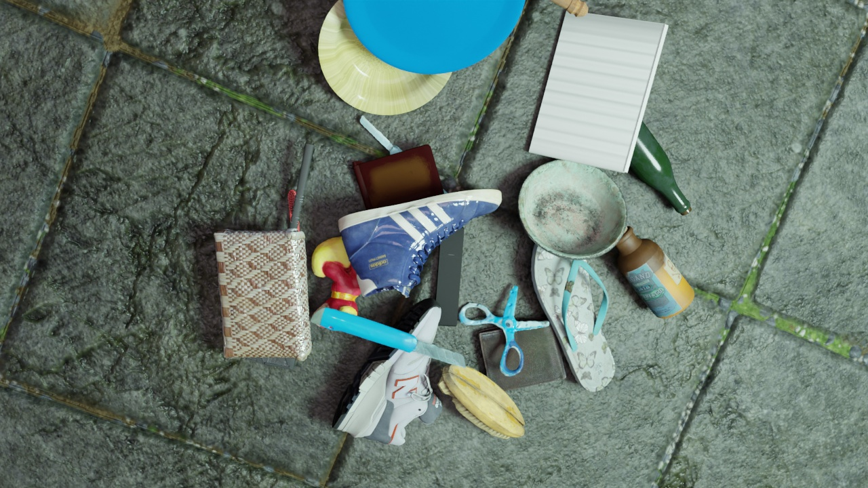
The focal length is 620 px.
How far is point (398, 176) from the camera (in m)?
0.881
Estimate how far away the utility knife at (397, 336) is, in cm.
83.9
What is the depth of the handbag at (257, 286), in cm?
85.9
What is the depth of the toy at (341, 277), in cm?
89.1
